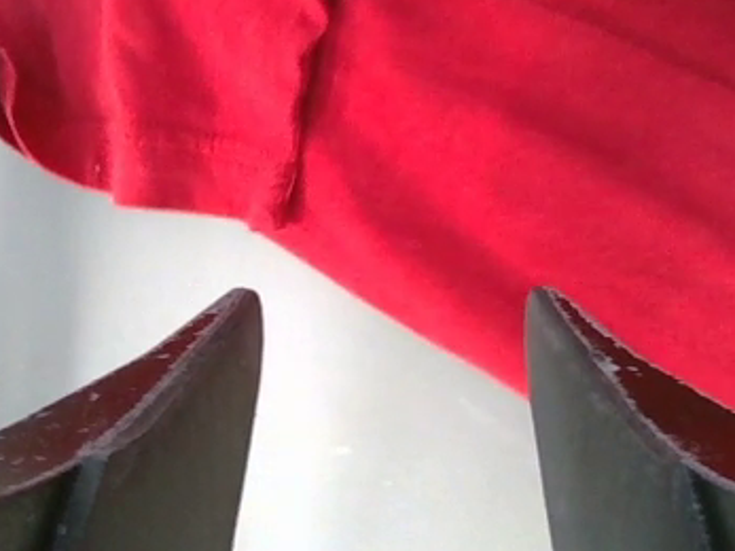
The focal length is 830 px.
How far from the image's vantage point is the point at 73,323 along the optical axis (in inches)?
13.80

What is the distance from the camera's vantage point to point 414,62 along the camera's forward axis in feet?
0.673

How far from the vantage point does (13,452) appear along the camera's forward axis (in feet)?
0.265

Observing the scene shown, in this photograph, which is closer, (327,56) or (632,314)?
(632,314)

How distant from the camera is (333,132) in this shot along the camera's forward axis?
0.747 feet

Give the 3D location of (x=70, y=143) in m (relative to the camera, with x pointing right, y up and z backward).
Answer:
(-0.103, 0.046, -0.290)

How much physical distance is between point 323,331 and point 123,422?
0.174 meters

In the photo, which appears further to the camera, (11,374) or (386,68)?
(11,374)

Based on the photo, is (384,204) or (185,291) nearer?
(384,204)

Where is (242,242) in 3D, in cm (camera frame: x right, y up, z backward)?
(-4.0, 1.1, -27.3)

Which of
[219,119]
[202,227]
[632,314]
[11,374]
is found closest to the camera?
[632,314]

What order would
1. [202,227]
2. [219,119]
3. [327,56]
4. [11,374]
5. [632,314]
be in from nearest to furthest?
[632,314] < [327,56] < [219,119] < [202,227] < [11,374]

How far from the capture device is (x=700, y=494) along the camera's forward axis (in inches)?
2.56

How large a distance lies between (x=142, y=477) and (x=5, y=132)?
0.773 ft

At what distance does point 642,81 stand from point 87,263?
235mm

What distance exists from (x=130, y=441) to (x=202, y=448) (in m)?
0.022

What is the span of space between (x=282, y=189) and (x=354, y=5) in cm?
6.0

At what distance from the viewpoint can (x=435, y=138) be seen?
0.209 metres

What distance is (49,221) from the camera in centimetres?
34.0

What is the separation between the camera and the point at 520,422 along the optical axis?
0.744 feet

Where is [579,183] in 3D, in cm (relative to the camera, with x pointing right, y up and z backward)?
(4.9, 2.2, -19.1)

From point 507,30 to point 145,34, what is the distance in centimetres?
12.3

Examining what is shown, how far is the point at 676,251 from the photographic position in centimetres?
18.2
